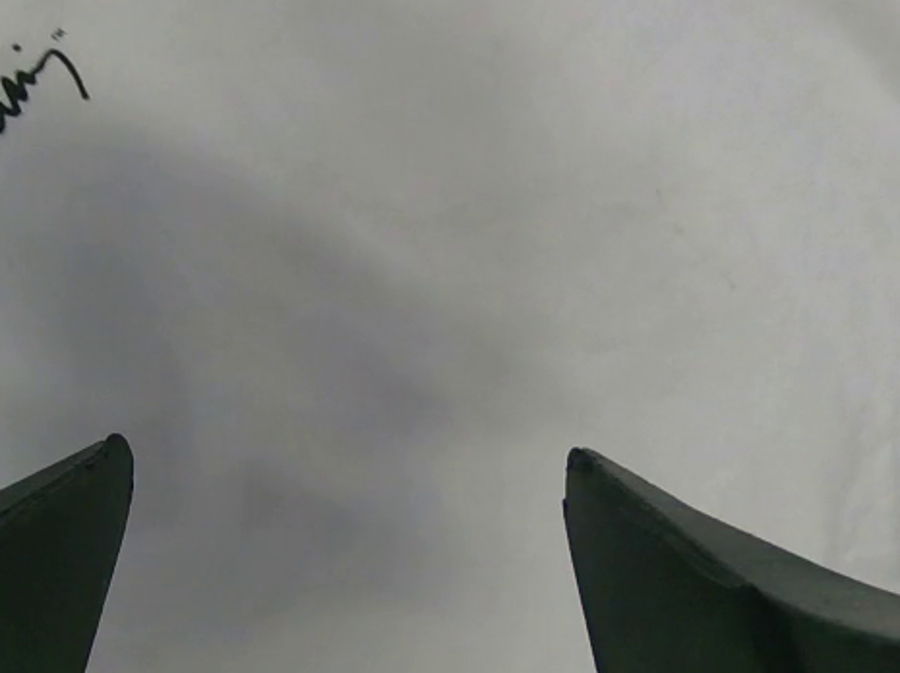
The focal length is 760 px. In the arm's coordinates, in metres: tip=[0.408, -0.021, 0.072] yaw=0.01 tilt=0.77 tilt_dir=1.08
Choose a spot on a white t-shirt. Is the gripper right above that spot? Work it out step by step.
White t-shirt: pixel (362, 207)
Where the gripper would land: (259, 393)
Offset right in the picture ≈ 0.028 m
Offset up in the picture ≈ 0.048 m
Picture right, in the arm's axes = (cos(yaw), sin(yaw)) = (cos(0.01), sin(0.01)) = (1.000, 0.010)
Picture up, in the arm's axes = (-sin(yaw), cos(yaw)) = (-0.010, 1.000)
Move = offset right * picture right + offset up * picture up = 0.028 * (1.000, 0.010) + 0.048 * (-0.010, 1.000) = (0.028, 0.048) m
New position = tip + move = (0.408, -0.021) + (0.028, 0.048) = (0.436, 0.027) m
Distance to move = sqrt(0.028^2 + 0.048^2) = 0.056 m
Lined up (within 0.02 m)? 0.056 >= 0.02, so no
